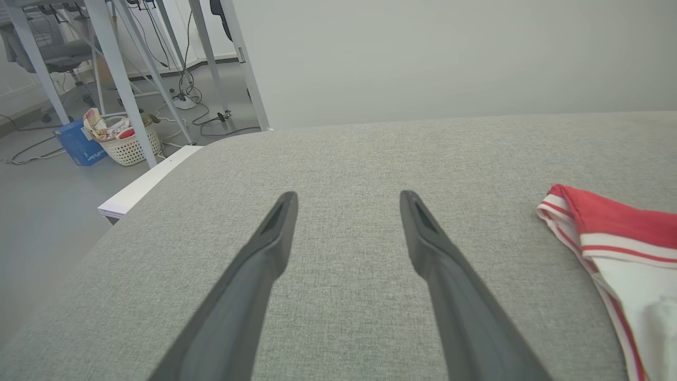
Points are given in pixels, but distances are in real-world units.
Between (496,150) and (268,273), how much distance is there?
1.031 ft

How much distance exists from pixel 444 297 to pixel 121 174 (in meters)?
1.58

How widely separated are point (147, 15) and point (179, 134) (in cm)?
143.0

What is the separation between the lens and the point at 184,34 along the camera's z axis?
2.35 m

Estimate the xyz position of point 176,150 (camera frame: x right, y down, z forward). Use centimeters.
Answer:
(-82.3, -15.5, 128.9)

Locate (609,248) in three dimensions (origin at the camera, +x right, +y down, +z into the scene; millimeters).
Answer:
(179, 45, 163)

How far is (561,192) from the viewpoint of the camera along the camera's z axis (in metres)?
0.20

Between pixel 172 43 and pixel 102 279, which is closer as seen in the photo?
pixel 102 279

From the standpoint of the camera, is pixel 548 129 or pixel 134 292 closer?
pixel 134 292

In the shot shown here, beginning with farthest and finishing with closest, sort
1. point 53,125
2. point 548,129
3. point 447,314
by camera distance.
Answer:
point 53,125 → point 548,129 → point 447,314

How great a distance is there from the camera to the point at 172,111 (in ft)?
3.99

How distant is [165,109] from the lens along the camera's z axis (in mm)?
1874

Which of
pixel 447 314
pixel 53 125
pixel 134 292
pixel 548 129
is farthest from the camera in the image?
pixel 53 125

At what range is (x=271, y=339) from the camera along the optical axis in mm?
173

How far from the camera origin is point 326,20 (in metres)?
0.55

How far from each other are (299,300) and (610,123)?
460 mm

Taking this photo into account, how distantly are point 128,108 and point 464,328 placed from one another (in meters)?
1.19

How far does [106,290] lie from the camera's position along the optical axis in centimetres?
22.4

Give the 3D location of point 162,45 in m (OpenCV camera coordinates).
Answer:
(-1.527, -1.164, 2.167)

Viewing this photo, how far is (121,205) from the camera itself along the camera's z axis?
2.182 feet

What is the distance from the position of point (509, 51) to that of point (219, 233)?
627 mm

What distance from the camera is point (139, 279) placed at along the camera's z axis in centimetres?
22.7

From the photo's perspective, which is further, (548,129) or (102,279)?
(548,129)
